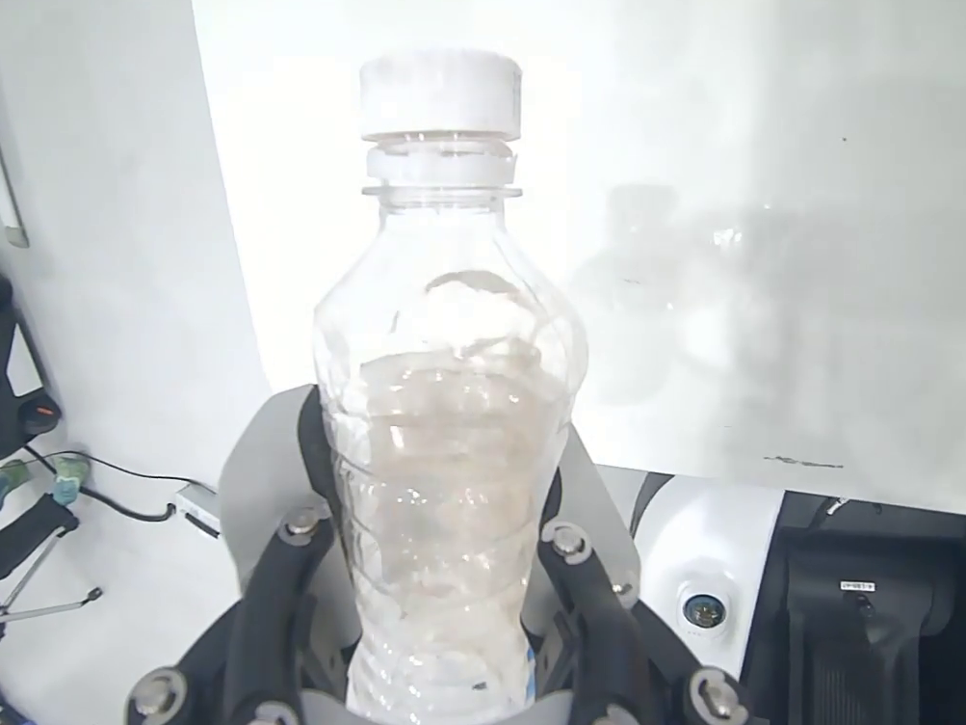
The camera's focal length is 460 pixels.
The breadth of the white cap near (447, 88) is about 0.5 inches.
